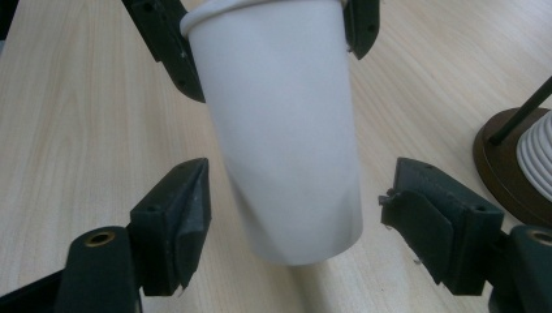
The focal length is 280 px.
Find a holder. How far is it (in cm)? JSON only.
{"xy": [514, 170], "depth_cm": 18.2}
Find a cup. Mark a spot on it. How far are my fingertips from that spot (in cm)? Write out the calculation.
Where the fingertips would meet: pixel (298, 173), depth ≈ 11.2 cm
Cup: pixel (280, 131), depth ≈ 8.8 cm
Ahead = object depth - fingertip depth = 8.8 - 11.2 = -2.4 cm
Right of the fingertips ≈ -0.7 cm
Down from the fingertips ≈ -1.4 cm
Distance = √(ahead² + right² + down²) = √((-2.4)² + (-0.7)² + (-1.4)²) = 2.9 cm
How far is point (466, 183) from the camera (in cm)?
18.9
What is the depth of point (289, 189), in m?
0.096
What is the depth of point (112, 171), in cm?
19.0
